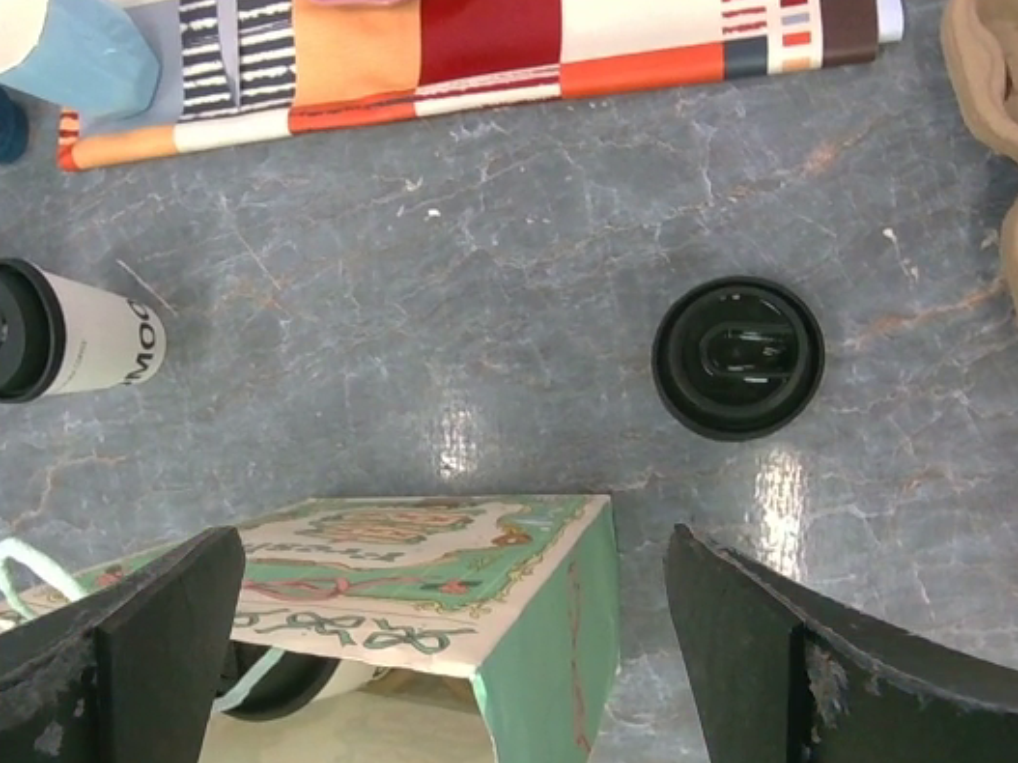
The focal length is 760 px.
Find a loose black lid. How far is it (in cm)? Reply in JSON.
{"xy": [738, 358], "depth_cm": 39.7}
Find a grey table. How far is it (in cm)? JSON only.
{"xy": [427, 300], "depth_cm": 49.6}
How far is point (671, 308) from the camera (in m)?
0.421
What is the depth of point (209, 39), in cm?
53.4
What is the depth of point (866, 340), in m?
0.417
